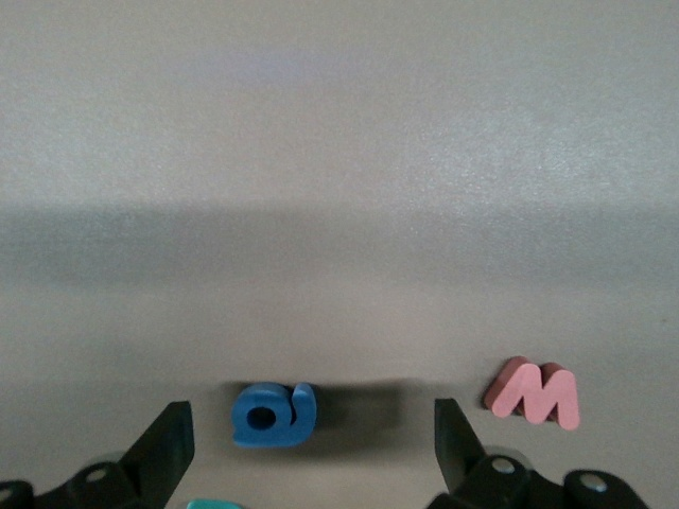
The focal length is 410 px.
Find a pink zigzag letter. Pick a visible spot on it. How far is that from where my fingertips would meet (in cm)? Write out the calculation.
Where the fingertips would meet: pixel (314, 405), depth: about 16.4 cm
Pink zigzag letter: pixel (553, 400), depth: about 15.9 cm
Ahead = object depth - fingertip depth = 15.9 - 16.4 = -0.5 cm
Right of the fingertips: about 9.3 cm
Down from the fingertips: about -0.4 cm
Total distance = sqrt(ahead^2 + right^2 + down^2) = sqrt((-0.5)^2 + 9.3^2 + (-0.4)^2) = 9.3 cm
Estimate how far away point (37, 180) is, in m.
0.16
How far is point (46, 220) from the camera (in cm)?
15.8
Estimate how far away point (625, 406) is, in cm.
16.8
